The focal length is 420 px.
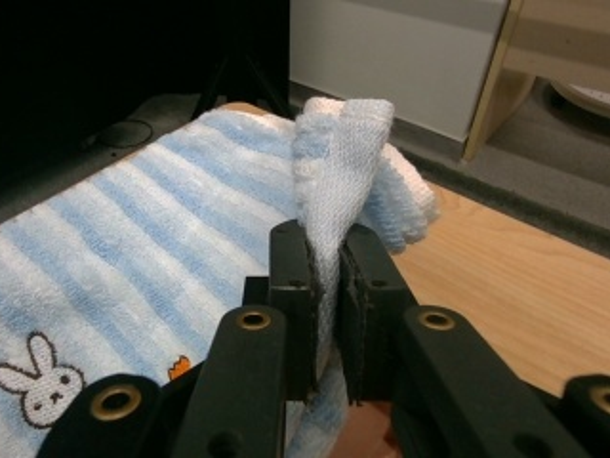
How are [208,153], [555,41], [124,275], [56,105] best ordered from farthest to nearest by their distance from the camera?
[56,105] > [555,41] > [208,153] > [124,275]

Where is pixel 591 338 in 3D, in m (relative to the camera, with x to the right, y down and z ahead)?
(0.185, 0.071, 0.277)

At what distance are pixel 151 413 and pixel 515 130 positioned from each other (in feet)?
5.540

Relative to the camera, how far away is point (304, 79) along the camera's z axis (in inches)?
60.08

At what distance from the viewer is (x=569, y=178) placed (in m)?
1.313

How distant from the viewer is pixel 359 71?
1.389m

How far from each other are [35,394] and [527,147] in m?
1.588

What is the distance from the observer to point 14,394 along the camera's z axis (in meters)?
0.108

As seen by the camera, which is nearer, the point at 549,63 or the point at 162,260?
the point at 162,260

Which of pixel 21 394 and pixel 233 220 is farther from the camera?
pixel 233 220

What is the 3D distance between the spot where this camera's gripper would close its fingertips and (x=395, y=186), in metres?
0.032

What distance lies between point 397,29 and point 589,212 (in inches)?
30.01

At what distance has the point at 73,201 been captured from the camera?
0.503 ft

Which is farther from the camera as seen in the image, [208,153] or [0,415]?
[208,153]

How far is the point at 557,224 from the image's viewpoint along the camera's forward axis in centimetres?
118.8

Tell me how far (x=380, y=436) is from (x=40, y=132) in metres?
1.334

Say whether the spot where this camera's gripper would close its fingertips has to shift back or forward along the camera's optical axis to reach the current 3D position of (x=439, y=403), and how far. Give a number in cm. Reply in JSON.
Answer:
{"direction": "back", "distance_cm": 5.7}

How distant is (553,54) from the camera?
1.087 meters

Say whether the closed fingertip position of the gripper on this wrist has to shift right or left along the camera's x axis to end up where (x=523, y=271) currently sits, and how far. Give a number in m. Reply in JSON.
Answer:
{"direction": "right", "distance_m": 0.159}

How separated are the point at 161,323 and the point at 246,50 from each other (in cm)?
128.4

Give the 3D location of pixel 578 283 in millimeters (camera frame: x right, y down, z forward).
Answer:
(197, 39, 308)

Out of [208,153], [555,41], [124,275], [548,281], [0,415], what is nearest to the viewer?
[0,415]

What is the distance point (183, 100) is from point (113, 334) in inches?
64.26

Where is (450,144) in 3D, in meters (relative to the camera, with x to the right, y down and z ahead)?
(0.474, -0.277, 1.377)

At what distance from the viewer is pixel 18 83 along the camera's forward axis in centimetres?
108.4

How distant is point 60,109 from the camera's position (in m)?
1.200

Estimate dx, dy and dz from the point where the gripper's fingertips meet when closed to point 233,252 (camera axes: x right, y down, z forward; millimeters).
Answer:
(-28, 2, 32)
